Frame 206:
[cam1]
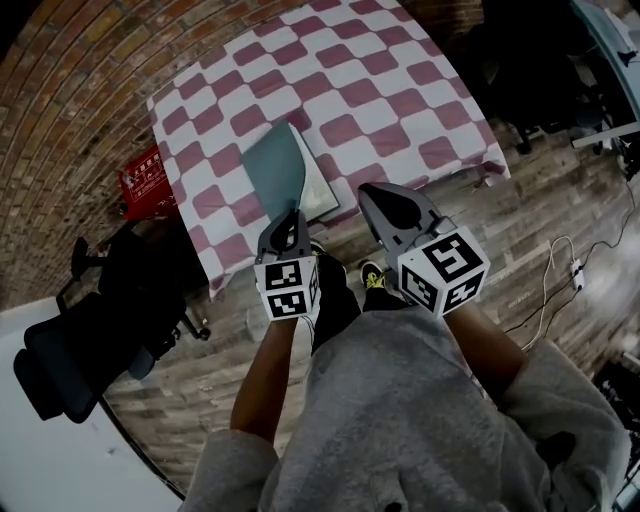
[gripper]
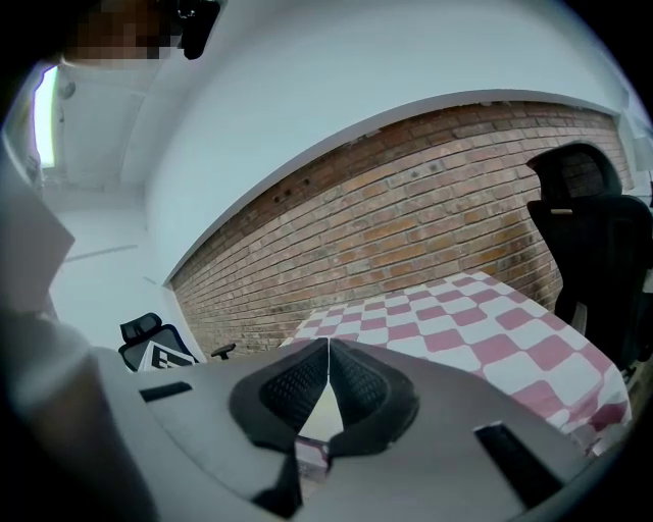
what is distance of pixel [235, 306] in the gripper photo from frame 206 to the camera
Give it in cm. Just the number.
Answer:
107.2
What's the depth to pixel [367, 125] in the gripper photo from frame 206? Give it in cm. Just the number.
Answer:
46.5
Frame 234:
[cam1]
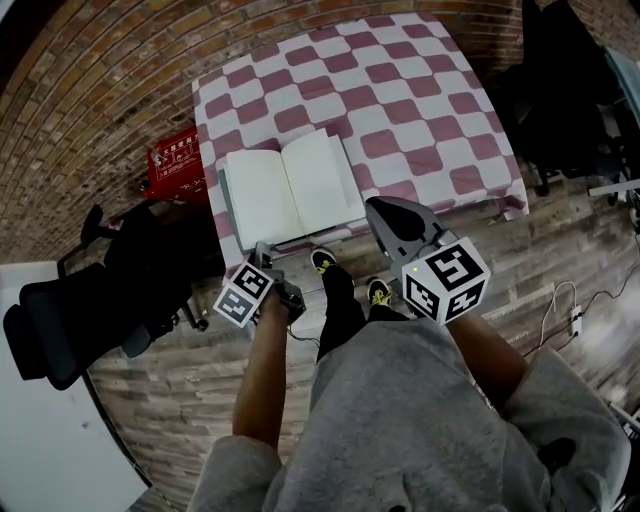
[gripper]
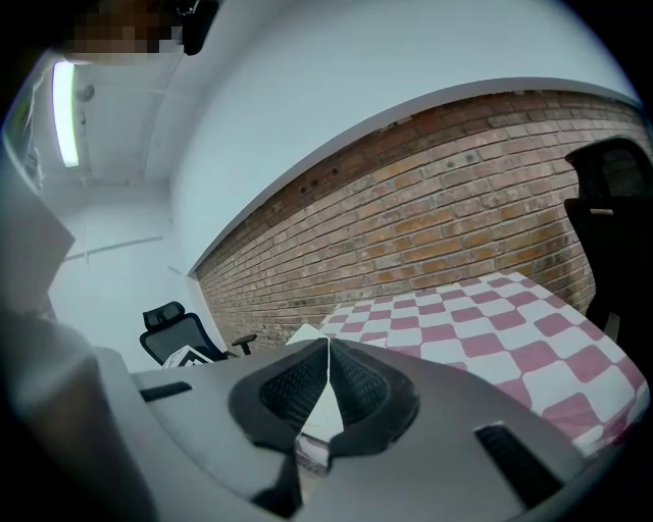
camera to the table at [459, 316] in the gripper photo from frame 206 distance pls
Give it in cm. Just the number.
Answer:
32.2
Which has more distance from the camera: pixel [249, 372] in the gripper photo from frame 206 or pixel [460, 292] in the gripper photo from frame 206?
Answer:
pixel [460, 292] in the gripper photo from frame 206
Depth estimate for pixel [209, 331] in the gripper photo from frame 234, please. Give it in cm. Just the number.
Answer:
188.6
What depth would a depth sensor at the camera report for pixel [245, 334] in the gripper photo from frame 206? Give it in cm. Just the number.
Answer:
110.5
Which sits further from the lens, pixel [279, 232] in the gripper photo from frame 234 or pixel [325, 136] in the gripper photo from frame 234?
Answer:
pixel [279, 232] in the gripper photo from frame 234
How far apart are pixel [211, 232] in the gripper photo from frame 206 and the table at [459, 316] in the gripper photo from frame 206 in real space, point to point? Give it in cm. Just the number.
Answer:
133.5
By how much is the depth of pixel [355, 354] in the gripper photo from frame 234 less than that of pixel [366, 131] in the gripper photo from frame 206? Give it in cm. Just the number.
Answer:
41.2
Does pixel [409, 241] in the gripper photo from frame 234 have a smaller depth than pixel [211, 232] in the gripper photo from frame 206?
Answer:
yep
